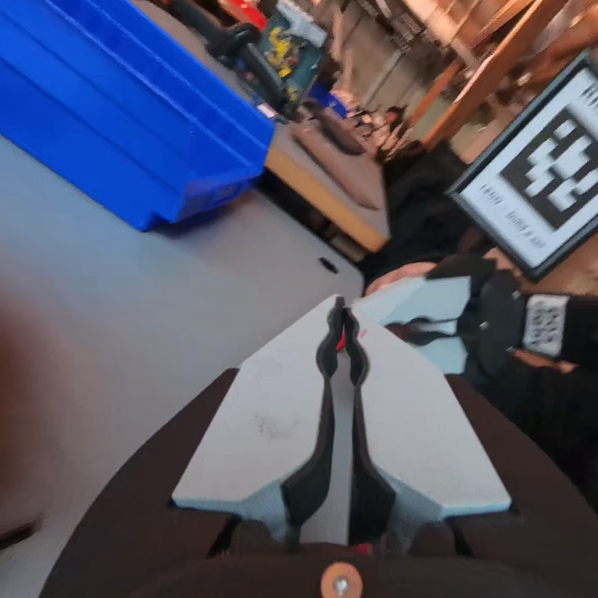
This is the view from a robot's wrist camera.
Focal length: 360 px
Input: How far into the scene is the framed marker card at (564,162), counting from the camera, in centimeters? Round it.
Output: 60 centimeters
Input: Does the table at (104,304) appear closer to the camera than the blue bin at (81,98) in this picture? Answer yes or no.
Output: yes
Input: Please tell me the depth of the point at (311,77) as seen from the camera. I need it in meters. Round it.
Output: 0.79 meters
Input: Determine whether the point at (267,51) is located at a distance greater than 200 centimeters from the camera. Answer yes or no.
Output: no
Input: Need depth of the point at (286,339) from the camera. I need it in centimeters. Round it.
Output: 11 centimeters
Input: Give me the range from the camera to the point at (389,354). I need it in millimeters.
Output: 98 millimeters
